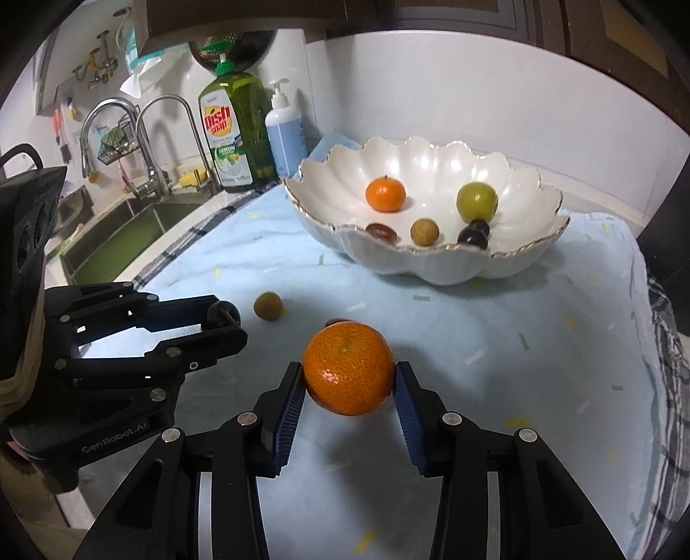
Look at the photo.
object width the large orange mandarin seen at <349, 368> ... 4.0 centimetres.
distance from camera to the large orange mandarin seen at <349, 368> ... 10.5 centimetres.
